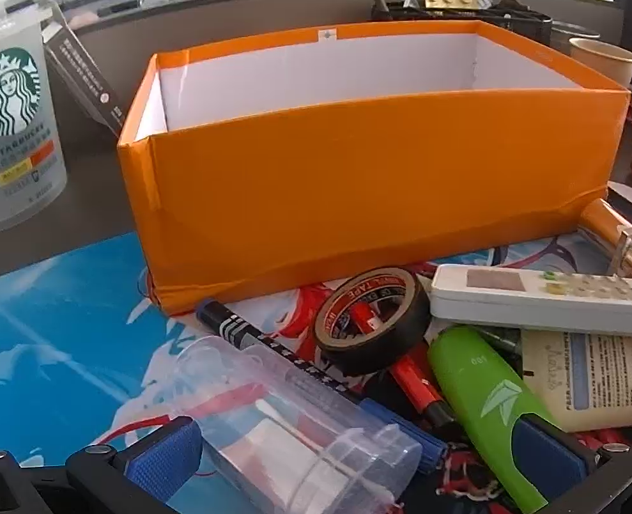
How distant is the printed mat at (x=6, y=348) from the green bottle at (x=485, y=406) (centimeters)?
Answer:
27.5 cm
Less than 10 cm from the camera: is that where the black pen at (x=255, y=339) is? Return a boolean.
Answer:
False
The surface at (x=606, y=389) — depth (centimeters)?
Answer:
17.1 cm
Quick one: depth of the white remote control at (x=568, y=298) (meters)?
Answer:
0.182 m
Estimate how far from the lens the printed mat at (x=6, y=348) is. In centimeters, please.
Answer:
25.1 cm
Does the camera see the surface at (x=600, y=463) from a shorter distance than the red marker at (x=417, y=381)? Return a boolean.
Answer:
True
